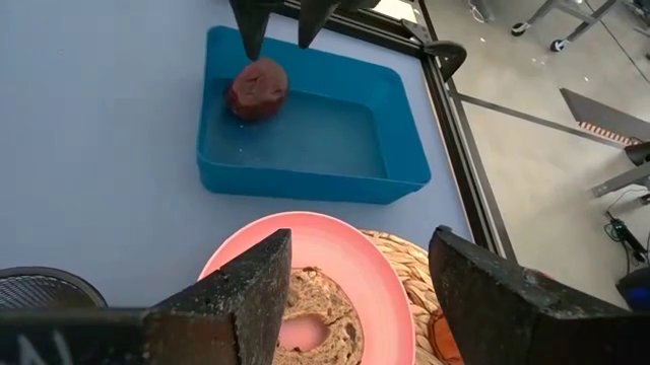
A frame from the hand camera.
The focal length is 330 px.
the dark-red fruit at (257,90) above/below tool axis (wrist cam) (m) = 0.026 up
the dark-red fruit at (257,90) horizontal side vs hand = left
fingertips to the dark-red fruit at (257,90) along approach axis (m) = 0.276
